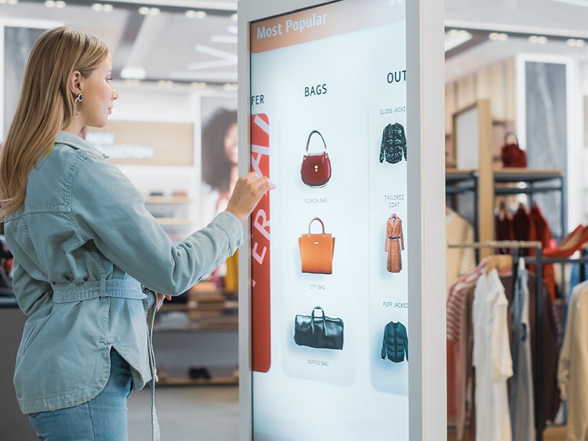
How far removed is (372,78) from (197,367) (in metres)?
5.61

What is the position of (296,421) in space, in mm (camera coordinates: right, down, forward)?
(8, 582, 1893)

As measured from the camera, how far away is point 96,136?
7121 millimetres

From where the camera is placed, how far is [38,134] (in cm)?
141

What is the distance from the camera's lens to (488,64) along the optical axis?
7.67 meters

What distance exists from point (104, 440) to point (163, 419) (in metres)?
4.18

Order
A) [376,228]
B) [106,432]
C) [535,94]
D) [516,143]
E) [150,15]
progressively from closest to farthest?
1. [106,432]
2. [376,228]
3. [516,143]
4. [150,15]
5. [535,94]

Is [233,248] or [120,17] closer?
[233,248]

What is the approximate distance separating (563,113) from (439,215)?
6.59 m

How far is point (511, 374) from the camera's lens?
3304 millimetres

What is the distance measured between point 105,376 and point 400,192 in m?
0.80

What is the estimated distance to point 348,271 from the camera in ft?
5.74

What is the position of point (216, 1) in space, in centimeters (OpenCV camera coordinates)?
(-62, -177, 533)

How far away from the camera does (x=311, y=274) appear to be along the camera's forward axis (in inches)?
72.1

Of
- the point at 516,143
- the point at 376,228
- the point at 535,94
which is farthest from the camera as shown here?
the point at 535,94

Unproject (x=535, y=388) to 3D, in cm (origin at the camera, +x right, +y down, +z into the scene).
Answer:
(135, 94, 357)

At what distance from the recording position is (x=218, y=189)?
7.30 m

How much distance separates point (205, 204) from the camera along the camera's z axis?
7.28m

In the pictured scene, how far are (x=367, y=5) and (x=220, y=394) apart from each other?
17.2 feet

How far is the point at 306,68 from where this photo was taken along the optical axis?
6.02 feet

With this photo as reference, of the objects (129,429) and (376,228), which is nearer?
(376,228)

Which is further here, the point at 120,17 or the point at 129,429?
the point at 120,17

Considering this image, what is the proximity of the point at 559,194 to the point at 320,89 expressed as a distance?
19.9 feet
